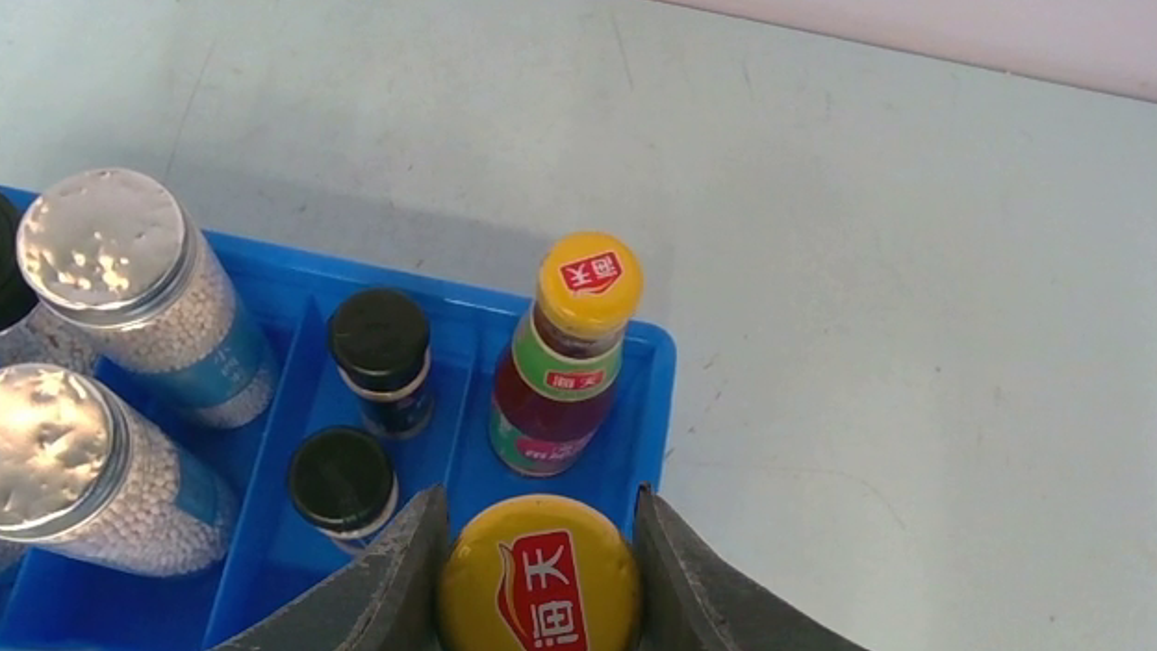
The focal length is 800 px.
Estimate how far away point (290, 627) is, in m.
0.085
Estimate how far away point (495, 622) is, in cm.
11.9
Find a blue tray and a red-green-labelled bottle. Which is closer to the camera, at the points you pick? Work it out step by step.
Blue tray: at (71, 605), depth ~ 36.6 cm
Red-green-labelled bottle: at (557, 375), depth ~ 28.8 cm
Comparison: 28.8 < 36.6
Answer: red-green-labelled bottle
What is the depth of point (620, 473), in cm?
37.2
